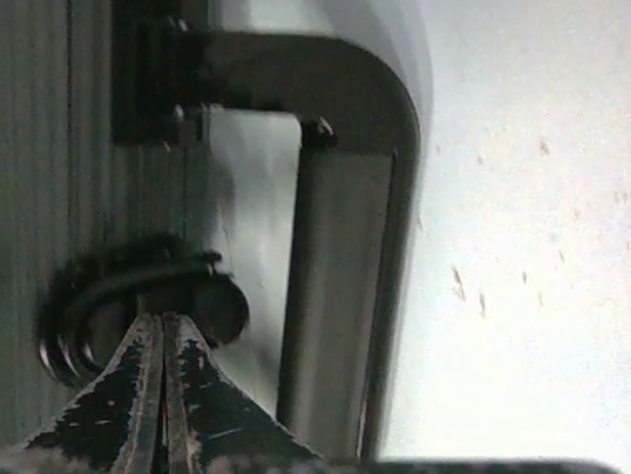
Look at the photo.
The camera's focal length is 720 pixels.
Is the separation between the surface at (135, 416) and the camera under 6 cm? -> no
Is the separation between the surface at (4, 102) and the camera under 10 cm? -> no
Is the separation between the surface at (523, 220) and the camera under 20 cm? -> yes
Is the separation between the surface at (30, 288) and the camera under 7 cm? -> no
Is the separation between the surface at (279, 135) and the camera under 9.4 cm? -> no
